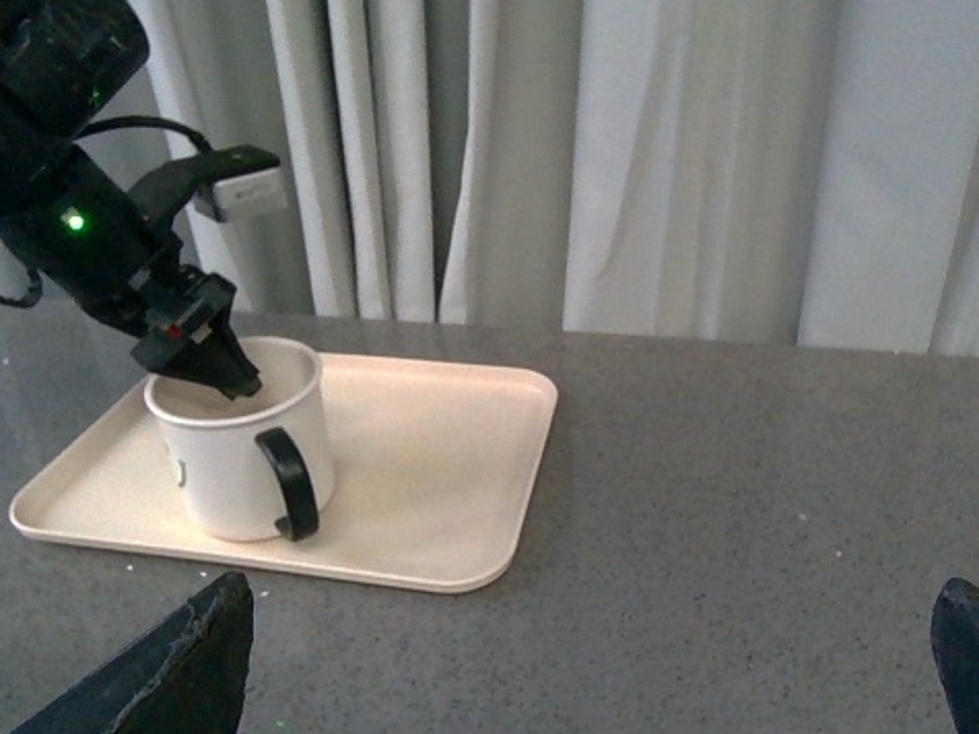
(1) Quick check: fingertips to the mug, along the approach axis, how far?
Solution: Around 27.8 centimetres to go.
(2) Camera view: the mug left or right of the gripper?
Solution: My answer: left.
